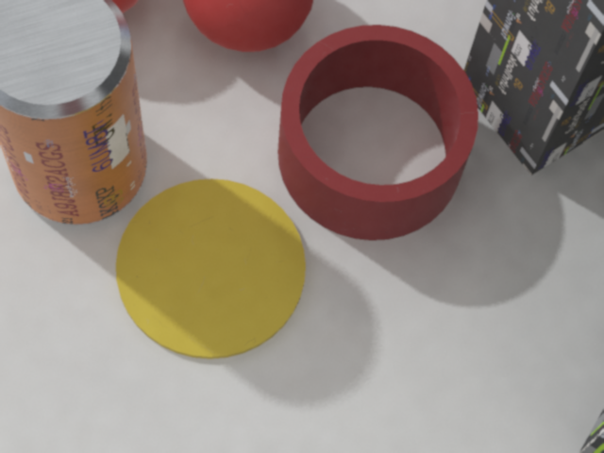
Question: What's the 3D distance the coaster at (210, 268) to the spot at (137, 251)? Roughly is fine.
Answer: ~4cm

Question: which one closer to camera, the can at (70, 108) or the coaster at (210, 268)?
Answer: the can

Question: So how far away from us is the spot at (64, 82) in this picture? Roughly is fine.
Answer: ~55cm

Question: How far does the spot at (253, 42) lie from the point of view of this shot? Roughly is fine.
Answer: ~67cm

